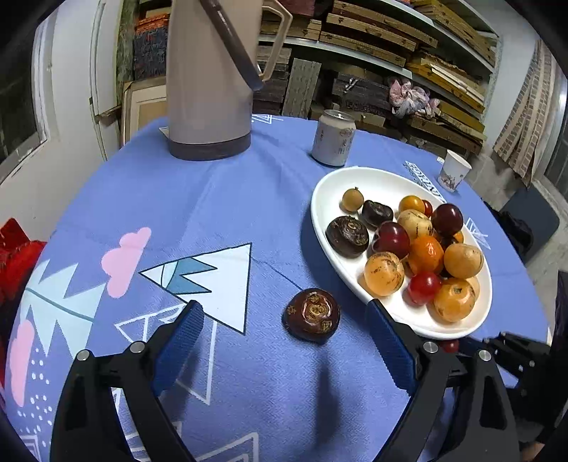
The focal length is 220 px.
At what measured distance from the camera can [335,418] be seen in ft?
0.378

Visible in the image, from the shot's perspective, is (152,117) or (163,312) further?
(152,117)

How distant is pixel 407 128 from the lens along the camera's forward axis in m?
1.094

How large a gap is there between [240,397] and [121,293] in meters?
0.136

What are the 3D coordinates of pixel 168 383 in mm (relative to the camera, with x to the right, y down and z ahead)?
(-47, 57, 65)

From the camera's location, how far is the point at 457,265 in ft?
0.497

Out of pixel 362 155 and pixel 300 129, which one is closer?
pixel 362 155

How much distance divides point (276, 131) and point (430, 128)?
1.203m

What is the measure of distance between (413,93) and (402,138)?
333mm

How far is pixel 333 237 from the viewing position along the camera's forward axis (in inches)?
7.90

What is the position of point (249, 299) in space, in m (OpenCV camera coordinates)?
(-0.029, 0.047, 0.174)

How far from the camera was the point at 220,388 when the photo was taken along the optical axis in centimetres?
12.2

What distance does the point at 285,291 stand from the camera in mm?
184

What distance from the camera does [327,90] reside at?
1.145 m

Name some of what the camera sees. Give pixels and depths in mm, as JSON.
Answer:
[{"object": "dark fruit", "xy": [312, 315], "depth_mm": 151}, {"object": "table", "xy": [220, 199], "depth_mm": 255}, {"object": "big flask", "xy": [209, 82], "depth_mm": 233}, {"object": "can", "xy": [334, 139], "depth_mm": 317}, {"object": "paper cup", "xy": [454, 171], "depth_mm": 369}]

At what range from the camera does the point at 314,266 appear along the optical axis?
8.11 inches

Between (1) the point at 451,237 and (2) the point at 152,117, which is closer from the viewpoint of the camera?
(1) the point at 451,237

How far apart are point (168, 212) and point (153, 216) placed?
20 mm
